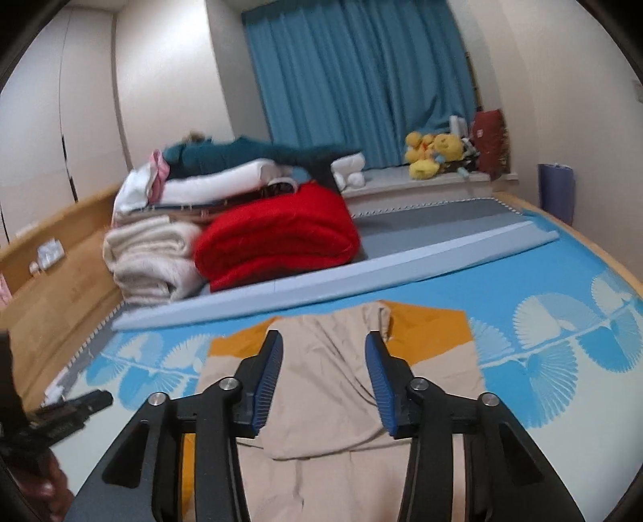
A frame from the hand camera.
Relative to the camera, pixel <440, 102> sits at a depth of 141.0 centimeters.
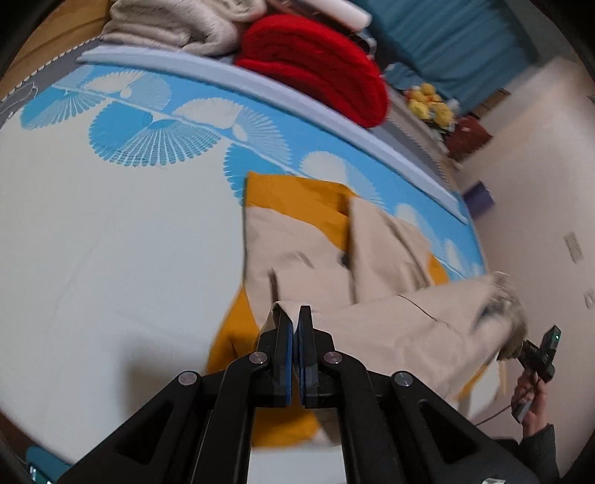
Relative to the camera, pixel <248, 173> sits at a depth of 34.8 centimeters.
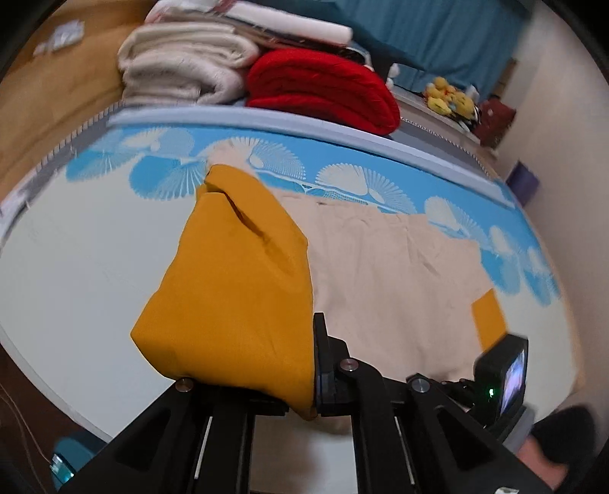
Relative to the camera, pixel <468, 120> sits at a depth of 105.4 centimeters.
